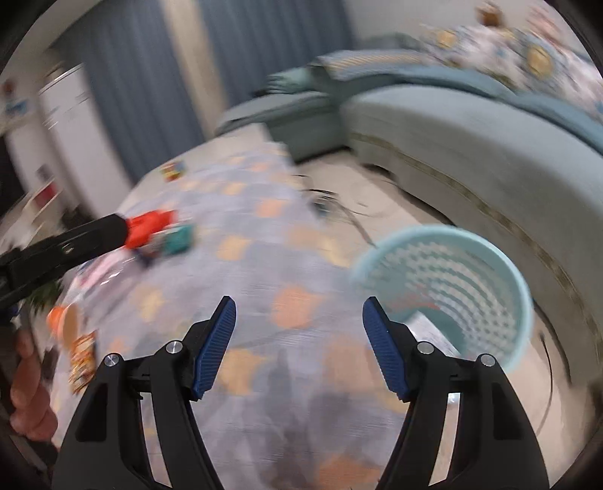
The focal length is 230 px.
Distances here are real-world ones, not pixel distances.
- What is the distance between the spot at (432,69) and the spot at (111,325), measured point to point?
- 152.1cm
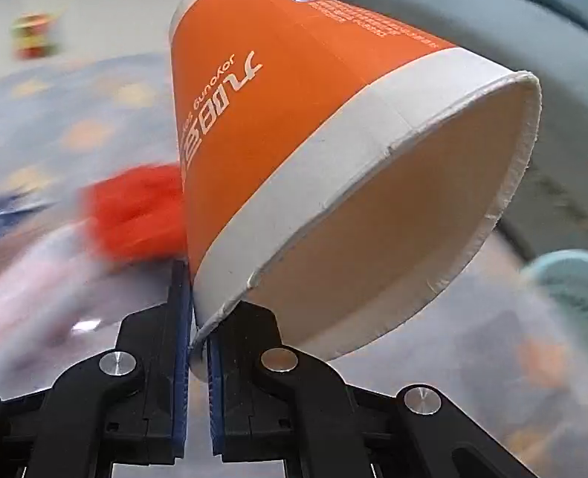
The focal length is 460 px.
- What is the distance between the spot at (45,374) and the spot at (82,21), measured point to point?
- 70.7cm
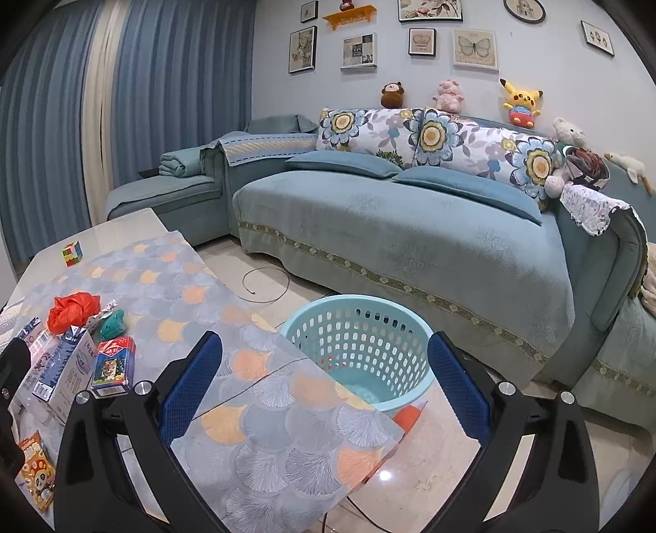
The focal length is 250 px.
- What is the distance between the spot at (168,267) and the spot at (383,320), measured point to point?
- 46.3cm
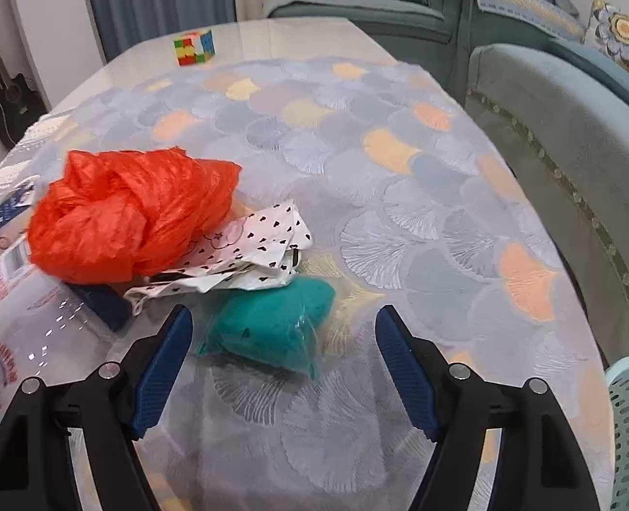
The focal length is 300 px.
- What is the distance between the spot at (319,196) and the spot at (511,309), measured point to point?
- 14.0cm
